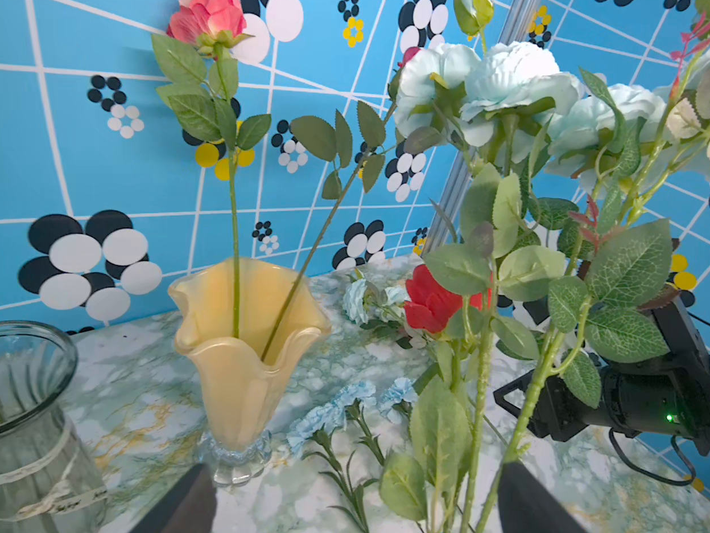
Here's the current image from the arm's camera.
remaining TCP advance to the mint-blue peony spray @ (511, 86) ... 0.19 metres
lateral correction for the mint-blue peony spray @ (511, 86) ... right
